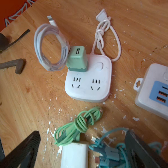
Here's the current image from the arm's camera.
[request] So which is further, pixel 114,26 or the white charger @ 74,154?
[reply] pixel 114,26
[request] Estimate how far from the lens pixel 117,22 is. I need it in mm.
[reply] around 267 millimeters
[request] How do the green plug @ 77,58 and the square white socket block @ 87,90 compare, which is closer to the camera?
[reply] the green plug
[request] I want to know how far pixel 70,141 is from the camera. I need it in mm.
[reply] around 167 millimeters
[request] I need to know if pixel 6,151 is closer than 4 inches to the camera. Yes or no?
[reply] no
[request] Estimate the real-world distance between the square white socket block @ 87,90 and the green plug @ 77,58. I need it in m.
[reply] around 0.063 meters
